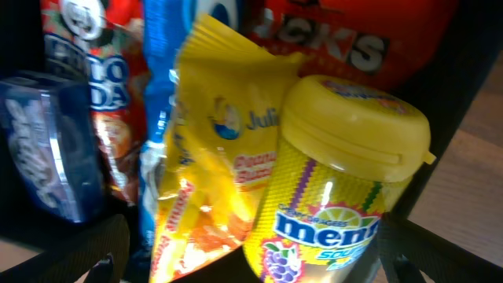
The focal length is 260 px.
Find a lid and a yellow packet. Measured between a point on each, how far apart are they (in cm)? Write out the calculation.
Lid: at (357, 129), depth ≈ 8.0 cm
Yellow packet: at (236, 79), depth ≈ 8.3 cm
Offset in the image plane ≈ 4.1 cm
Depth offset = 8.3 - 8.0 = 0.3 cm
Straight-line distance = √(offset in the image plane² + depth offset²) = √(4.1² + 0.3²) = 4.1 cm
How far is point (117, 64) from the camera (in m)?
0.12
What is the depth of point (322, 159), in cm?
8.4
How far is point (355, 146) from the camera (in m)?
0.08
